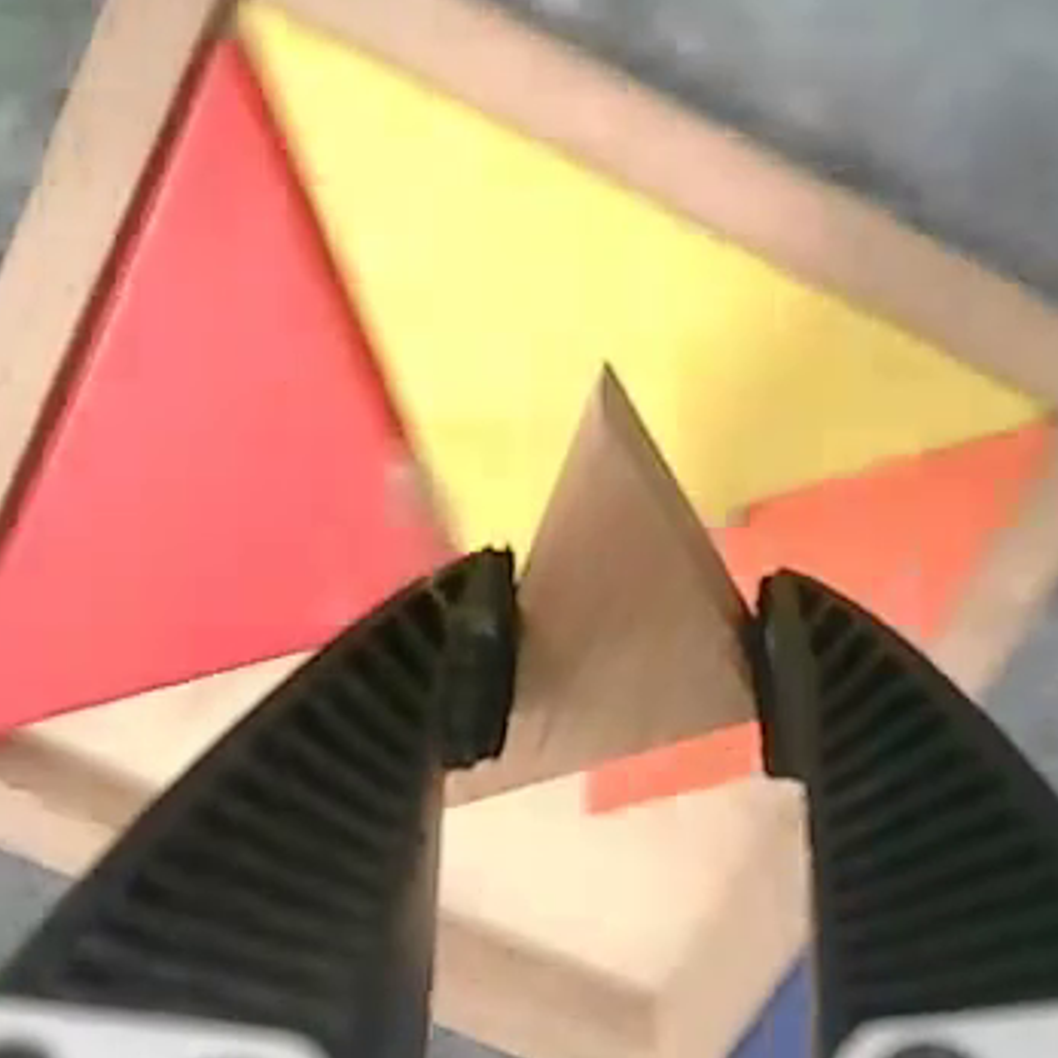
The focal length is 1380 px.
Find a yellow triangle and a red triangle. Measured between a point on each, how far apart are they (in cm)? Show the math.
Yellow triangle: at (504, 266), depth ≈ 15.3 cm
Red triangle: at (221, 504), depth ≈ 16.2 cm
Gap in the image plane ≈ 4.4 cm
Depth gap = 16.2 − 15.3 = 0.9 cm
Distance = √(gap in the image plane² + depth gap²) = √(4.4² + 0.9²) = 4.5 cm
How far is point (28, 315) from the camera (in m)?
0.156
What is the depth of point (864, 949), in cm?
8.4
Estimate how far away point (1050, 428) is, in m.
0.159
